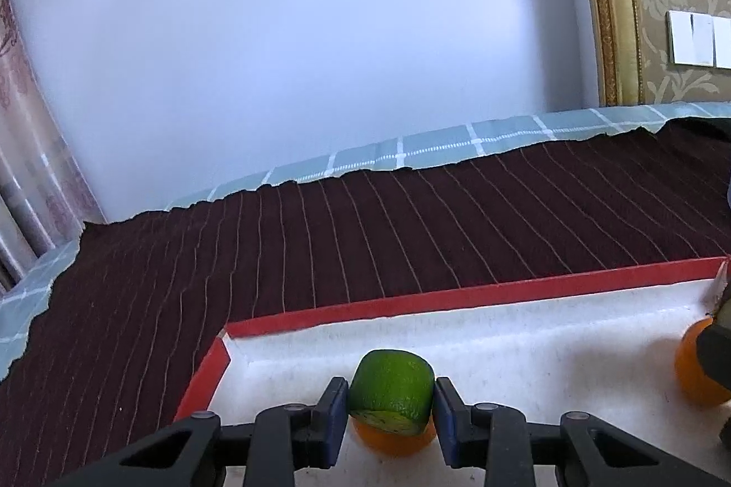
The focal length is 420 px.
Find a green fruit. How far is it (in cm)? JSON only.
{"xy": [392, 385], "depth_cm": 13.7}
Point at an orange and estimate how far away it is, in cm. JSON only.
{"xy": [701, 390], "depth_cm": 15.0}
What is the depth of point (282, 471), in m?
0.072
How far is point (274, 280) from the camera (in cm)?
33.0
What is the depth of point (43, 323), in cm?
38.7
